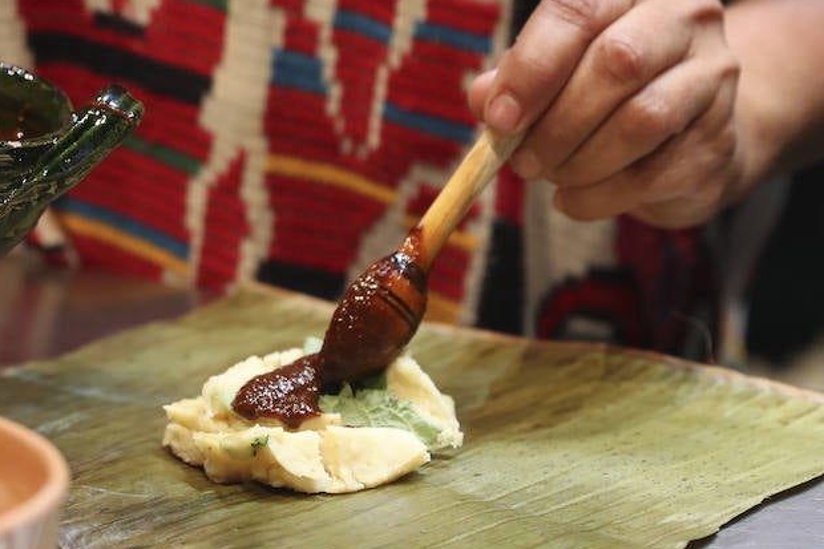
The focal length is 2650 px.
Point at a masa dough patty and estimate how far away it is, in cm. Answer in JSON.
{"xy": [307, 441], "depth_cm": 85.3}
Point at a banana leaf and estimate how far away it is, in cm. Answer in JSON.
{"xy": [432, 525], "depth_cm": 82.5}
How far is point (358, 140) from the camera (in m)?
1.054
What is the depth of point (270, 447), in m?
0.843
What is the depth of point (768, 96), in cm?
96.0
